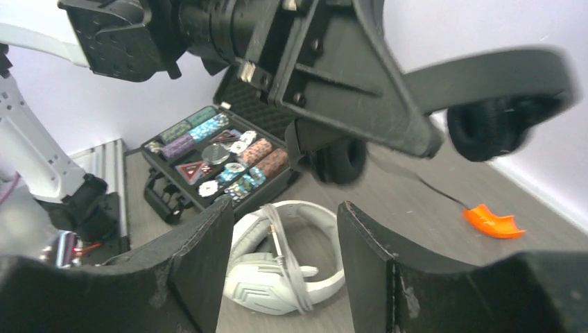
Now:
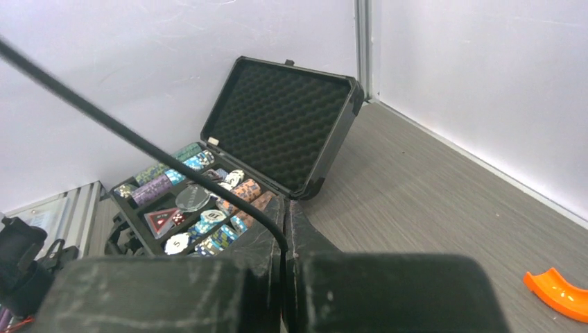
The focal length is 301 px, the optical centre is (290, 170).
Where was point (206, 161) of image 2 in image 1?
[222, 123]
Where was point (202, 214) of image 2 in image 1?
[226, 166]
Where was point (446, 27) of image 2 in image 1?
[426, 14]
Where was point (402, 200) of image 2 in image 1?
[382, 157]
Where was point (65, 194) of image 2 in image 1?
[92, 150]
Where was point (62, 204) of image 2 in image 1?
[92, 158]
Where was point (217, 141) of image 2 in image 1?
[229, 106]
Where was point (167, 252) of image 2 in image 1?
[201, 194]
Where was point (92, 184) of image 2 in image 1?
[115, 141]
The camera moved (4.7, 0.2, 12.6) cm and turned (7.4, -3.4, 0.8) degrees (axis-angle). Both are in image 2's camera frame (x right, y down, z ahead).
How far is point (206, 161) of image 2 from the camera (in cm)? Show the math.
In image 1: (222, 123)
Lens distortion: small
Without the rotation = (222, 123) rotated by (-7.4, 3.4, -0.8) degrees = (241, 163)
Parallax in x = 241 - 206 = 35 px
Pixels from centre = 241 - 290 = -49 px
Depth = (focal length * move right - pixels from centre * move ahead) / parallax = (301 * 4.7 - (-49) * 12.6) / 35 = (1414.7 - (-617.4)) / 35 = 2032.1 / 35 = 58.1 cm
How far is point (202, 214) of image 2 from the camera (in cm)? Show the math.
In image 1: (226, 166)
Lens distortion: small
Without the rotation = (226, 166) rotated by (-7.4, 3.4, -0.8) degrees = (244, 206)
Parallax in x = 244 - 202 = 42 px
Pixels from centre = 244 - 290 = -46 px
Depth = (focal length * move right - pixels from centre * move ahead) / parallax = (301 * 4.7 - (-46) * 12.6) / 42 = (1414.7 - (-579.6)) / 42 = 1994.3 / 42 = 47.5 cm
